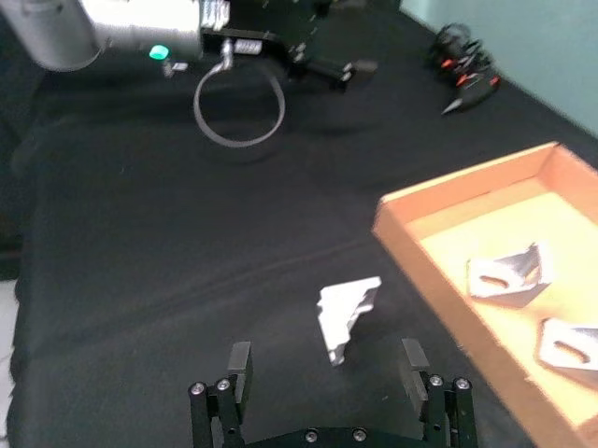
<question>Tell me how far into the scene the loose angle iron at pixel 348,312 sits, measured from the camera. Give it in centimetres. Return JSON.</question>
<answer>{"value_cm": 22.8}</answer>
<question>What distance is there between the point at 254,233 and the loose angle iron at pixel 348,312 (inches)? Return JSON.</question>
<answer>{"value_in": 4.6}</answer>
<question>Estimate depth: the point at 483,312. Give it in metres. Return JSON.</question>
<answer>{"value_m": 0.272}</answer>
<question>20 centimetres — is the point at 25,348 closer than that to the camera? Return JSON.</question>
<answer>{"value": false}</answer>
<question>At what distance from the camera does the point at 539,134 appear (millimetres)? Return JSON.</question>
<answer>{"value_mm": 429}</answer>
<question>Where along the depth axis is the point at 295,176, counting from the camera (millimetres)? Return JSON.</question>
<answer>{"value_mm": 360}</answer>
